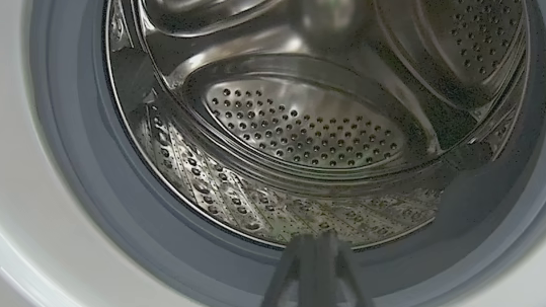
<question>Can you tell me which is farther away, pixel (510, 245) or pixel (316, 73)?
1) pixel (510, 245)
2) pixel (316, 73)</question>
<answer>2</answer>
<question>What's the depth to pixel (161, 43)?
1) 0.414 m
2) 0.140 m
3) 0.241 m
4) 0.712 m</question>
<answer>4</answer>
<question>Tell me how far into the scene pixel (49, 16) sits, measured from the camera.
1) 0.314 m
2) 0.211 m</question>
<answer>1</answer>
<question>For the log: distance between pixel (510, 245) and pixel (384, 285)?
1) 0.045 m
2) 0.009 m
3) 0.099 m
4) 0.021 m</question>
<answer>3</answer>
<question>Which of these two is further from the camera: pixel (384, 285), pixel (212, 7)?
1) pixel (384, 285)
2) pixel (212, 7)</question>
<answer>2</answer>
